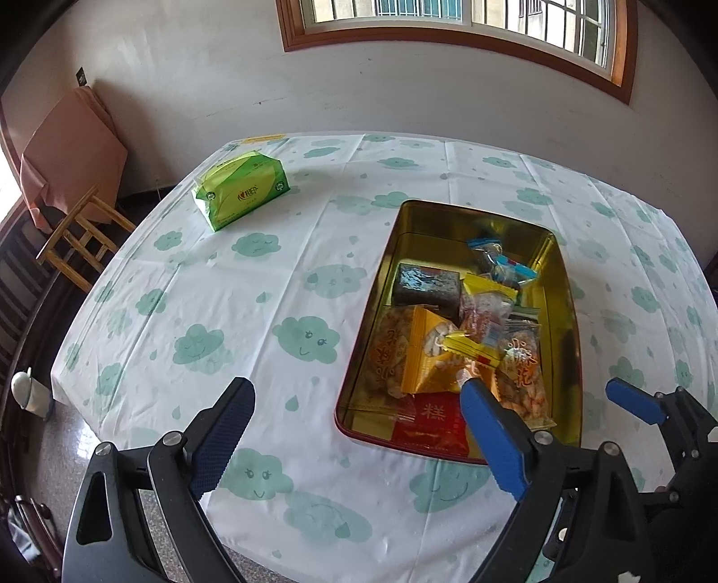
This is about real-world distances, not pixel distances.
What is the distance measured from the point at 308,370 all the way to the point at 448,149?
47.1 cm

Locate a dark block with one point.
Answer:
[426, 285]

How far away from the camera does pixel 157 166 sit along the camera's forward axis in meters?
1.409

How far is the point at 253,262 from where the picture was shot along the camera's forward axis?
30.9 centimetres

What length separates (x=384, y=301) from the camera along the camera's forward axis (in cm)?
25.0

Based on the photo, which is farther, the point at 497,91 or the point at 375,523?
the point at 497,91

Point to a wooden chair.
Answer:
(103, 241)

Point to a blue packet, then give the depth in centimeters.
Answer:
(503, 263), 23.8 centimeters

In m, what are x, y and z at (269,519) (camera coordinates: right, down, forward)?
(-0.067, 0.166, 0.157)

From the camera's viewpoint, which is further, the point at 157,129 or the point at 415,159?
the point at 157,129

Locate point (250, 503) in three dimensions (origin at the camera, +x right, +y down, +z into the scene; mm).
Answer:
(-84, 157, 164)

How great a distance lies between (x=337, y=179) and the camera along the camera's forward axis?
40.1 cm

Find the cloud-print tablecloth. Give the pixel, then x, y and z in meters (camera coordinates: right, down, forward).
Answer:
(251, 292), at (-0.114, -0.014, 0.284)

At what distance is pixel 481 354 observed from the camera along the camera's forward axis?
0.167m

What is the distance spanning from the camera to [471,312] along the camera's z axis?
172 mm

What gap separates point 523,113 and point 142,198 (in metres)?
2.607

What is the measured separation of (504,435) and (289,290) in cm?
24.6

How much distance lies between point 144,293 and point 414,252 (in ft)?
1.191

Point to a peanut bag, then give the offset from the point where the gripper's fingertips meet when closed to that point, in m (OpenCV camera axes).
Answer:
[523,372], offset (0.120, 0.014, 0.039)

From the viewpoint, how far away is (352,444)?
0.627 feet

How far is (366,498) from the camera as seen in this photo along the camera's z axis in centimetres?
16.6

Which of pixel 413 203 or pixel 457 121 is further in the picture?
pixel 457 121

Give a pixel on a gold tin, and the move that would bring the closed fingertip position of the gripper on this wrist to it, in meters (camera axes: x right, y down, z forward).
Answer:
(559, 287), offset (0.196, -0.051, 0.085)
